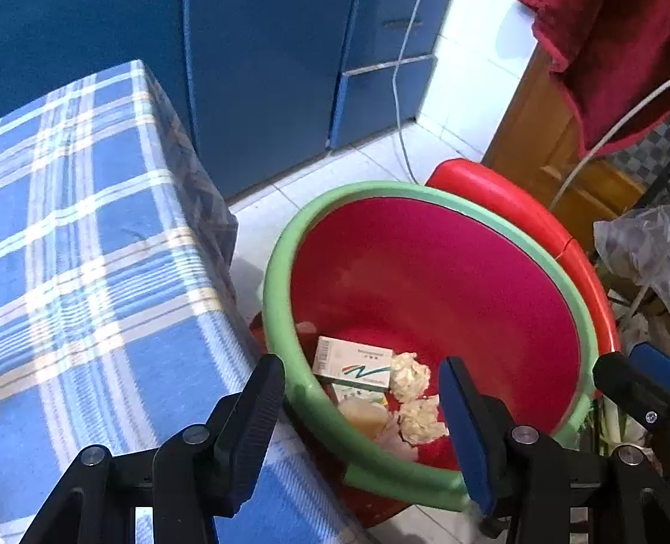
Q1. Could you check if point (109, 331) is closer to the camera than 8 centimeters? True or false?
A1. false

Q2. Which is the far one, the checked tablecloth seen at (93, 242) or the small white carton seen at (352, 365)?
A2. The small white carton is further away.

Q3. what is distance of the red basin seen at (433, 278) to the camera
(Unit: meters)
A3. It's 0.368 meters away.

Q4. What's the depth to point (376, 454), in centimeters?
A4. It's 17.0 centimeters away.

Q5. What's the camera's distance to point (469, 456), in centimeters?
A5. Maybe 8.1 centimeters.

